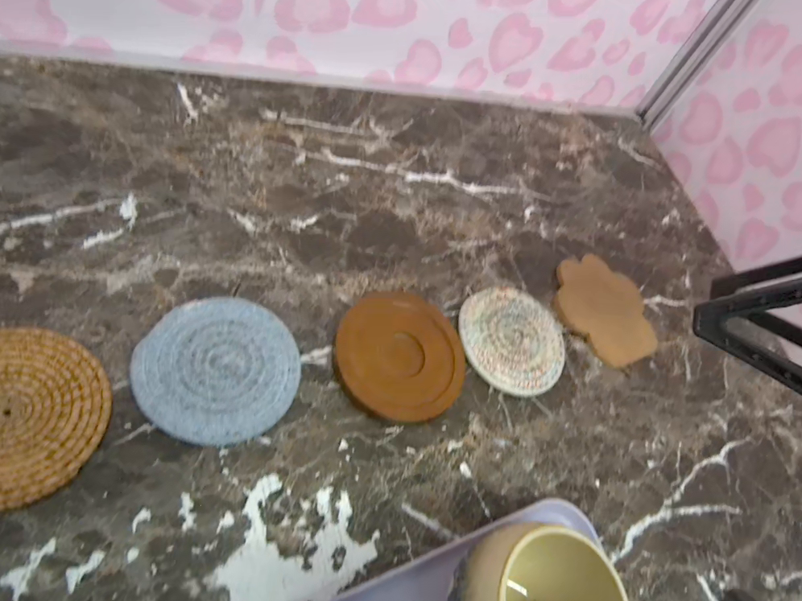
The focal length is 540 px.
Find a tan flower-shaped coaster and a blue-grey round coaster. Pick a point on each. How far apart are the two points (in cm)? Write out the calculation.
Tan flower-shaped coaster: at (605, 313), depth ≈ 56.1 cm
Blue-grey round coaster: at (217, 371), depth ≈ 37.4 cm
Offset in the image plane ≈ 32.3 cm
Depth offset = 56.1 - 37.4 = 18.7 cm
Total distance = √(offset in the image plane² + depth offset²) = √(32.3² + 18.7²) = 37.3 cm
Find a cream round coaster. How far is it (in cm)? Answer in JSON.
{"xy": [511, 342], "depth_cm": 49.0}
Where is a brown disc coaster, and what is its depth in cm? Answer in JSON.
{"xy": [398, 357], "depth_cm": 43.6}
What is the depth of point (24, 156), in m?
0.41
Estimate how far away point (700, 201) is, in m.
0.83
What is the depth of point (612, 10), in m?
0.69
